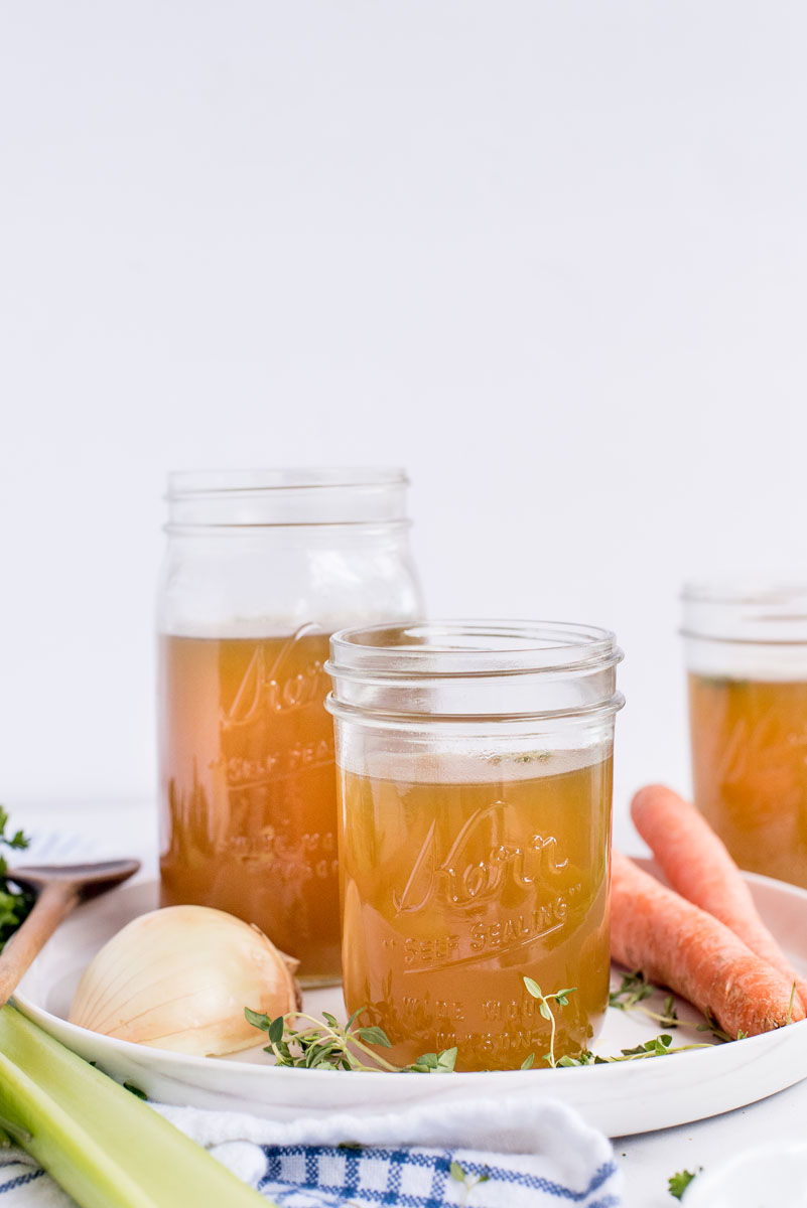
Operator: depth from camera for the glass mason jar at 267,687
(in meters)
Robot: 0.606 m
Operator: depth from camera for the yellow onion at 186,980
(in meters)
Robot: 0.552 m
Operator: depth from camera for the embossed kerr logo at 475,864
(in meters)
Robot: 0.519 m
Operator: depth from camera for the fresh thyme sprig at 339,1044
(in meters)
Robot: 0.520 m
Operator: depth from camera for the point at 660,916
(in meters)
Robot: 0.622 m
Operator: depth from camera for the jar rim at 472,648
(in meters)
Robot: 0.564 m
